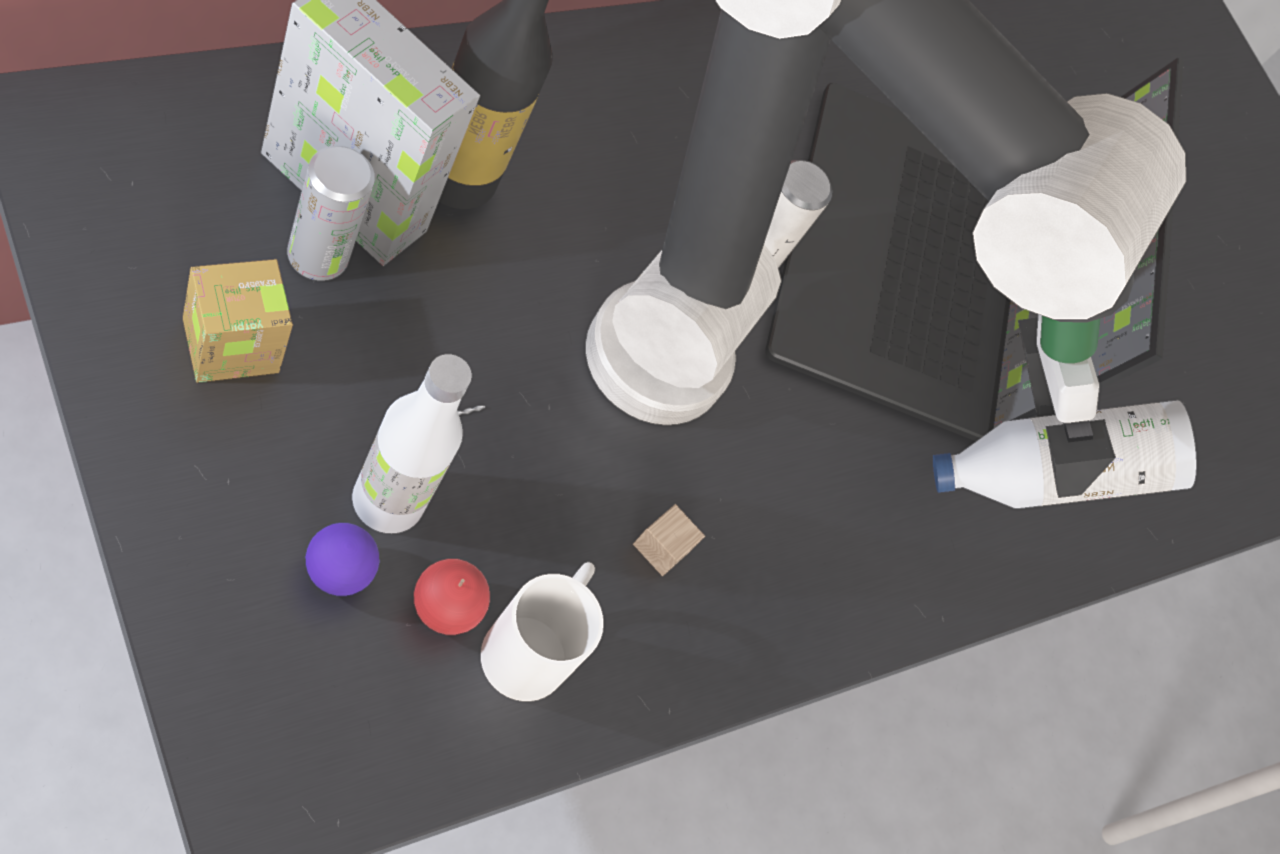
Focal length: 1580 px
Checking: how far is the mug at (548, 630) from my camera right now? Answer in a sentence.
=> In this image, the depth of the mug at (548, 630) is roughly 1.30 m.
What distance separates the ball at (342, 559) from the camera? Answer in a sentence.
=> The camera sees the ball at (342, 559) at a depth of 1.21 m.
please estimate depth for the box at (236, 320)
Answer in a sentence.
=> The depth of the box at (236, 320) is 1.24 m.
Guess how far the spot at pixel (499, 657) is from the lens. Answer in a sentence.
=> The depth at the spot at pixel (499, 657) is 1.23 m.
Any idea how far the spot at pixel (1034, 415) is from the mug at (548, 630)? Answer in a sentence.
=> The direct distance between the spot at pixel (1034, 415) and the mug at (548, 630) works out to 0.50 m.
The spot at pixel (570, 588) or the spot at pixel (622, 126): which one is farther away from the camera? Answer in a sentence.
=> Looking at the spot at pixel (570, 588) and the spot at pixel (622, 126), the one further back is the spot at pixel (622, 126).
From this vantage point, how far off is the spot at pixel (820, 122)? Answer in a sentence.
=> Relative to the camera, the spot at pixel (820, 122) sits at a depth of 1.63 m.
